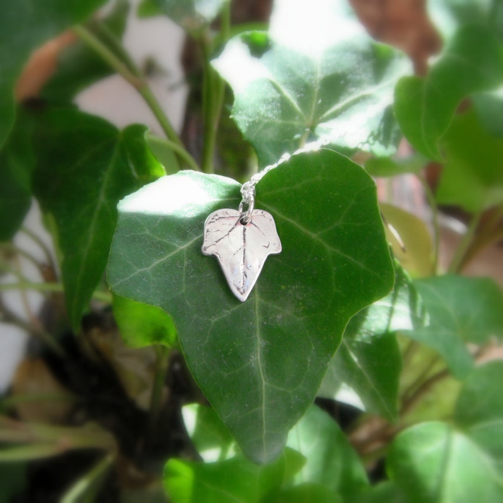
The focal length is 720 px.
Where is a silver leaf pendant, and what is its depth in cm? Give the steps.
Pixel: (241, 245)
Edges: (237, 211), (246, 299)
Apparent span = sqrt((246 - 237)^2 + (299 - 211)^2) = 88 px
Physical span ≈ 1.8 cm
Depth = focal length * physical span / apparent span = 720 * 1.8 / 88 = 14.7 cm
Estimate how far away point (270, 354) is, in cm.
13.8
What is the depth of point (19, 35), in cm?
15.9
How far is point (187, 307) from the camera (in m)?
0.14
